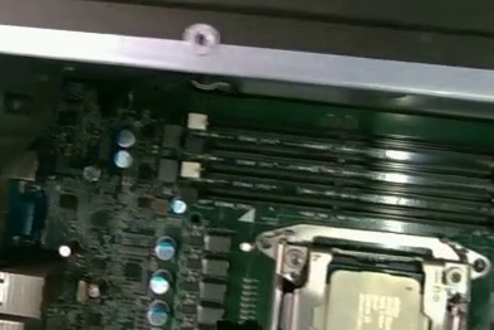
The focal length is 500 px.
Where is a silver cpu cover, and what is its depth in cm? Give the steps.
Pixel: (370, 304)
Edge pixels: (273, 308), (465, 322)
Size in the image = √((465 − 273)² + (322 − 308)²) = 193 px
Actual size ≈ 8.3 cm
Depth = focal length × actual size ÷ size in the image = 500 × 8.3 ÷ 193 = 21.5 cm
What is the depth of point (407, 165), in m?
0.219
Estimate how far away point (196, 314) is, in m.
0.218
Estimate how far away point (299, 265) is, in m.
0.214
